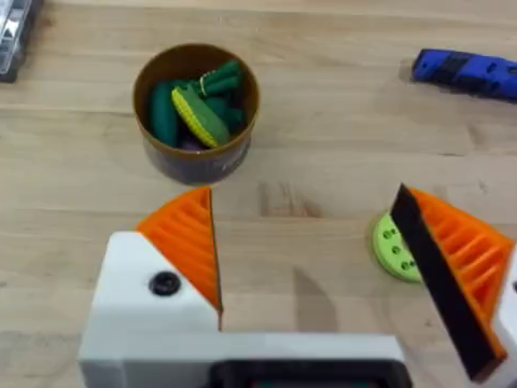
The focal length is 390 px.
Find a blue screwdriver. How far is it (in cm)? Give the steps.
Position in the image: (497, 77)
Opposite edges: (483, 95), (489, 56)
Size in the image = √((489 - 483)² + (95 - 56)²) = 39 px
Physical size ≈ 5.6 cm
Depth = focal length · physical size / size in the image = 390 · 5.6 / 39 = 56.0 cm
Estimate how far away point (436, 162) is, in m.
0.554
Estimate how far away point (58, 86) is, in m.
0.523
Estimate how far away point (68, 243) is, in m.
0.501
